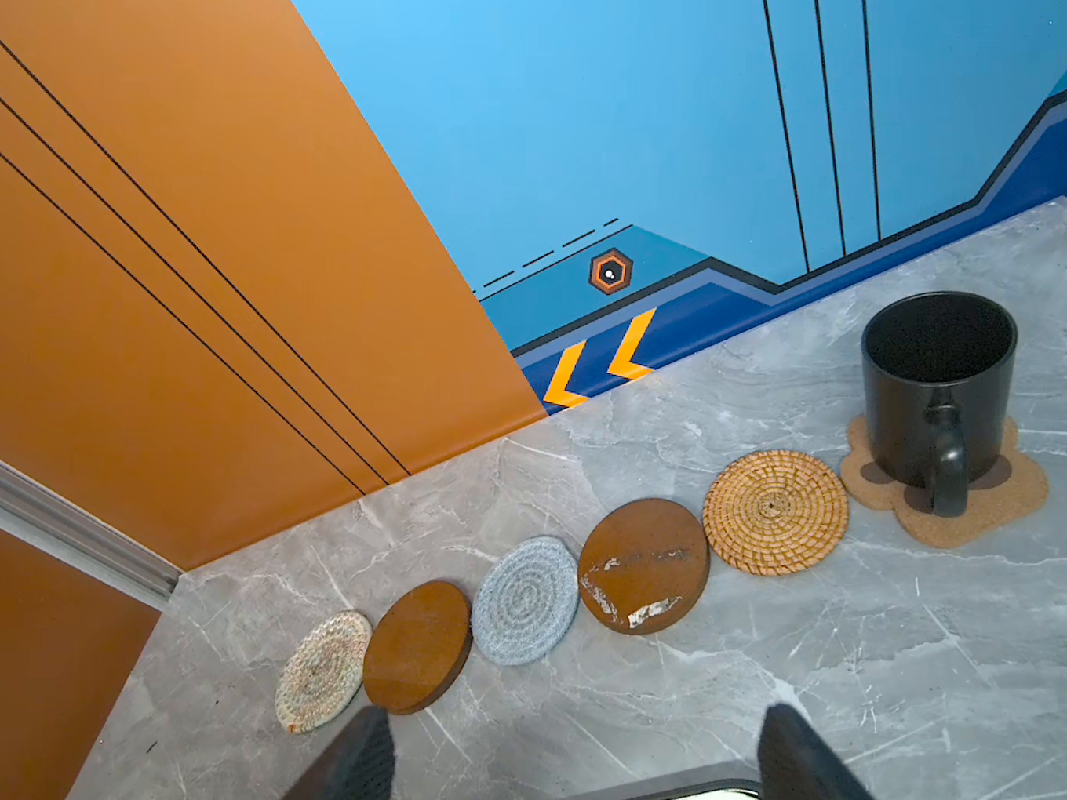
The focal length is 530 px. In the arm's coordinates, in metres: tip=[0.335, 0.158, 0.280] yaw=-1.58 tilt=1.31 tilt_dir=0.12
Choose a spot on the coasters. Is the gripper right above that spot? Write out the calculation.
Coasters: pixel (524, 598)
Going straight down, the gripper lands: below the picture
Gap right in the picture ~ -0.175 m
Gap up in the picture ~ 0.202 m
Picture right, in the arm's axes = (cos(yaw), sin(yaw)) = (cos(-1.58), sin(-1.58)) = (-0.009, -1.000)
Picture up, in the arm's axes = (-sin(yaw), cos(yaw)) = (1.000, -0.009)
Move = gap right * picture right + gap up * picture up = -0.175 * (-0.009, -1.000) + 0.202 * (1.000, -0.009) = (0.204, 0.173) m
Goal = tip + move = (0.335, 0.158) + (0.204, 0.173) = (0.539, 0.331) m
Length of the move = sqrt(0.204**2 + 0.173**2) = 0.267 m
Lined up (within 0.02 m)? 0.267 >= 0.02, so no
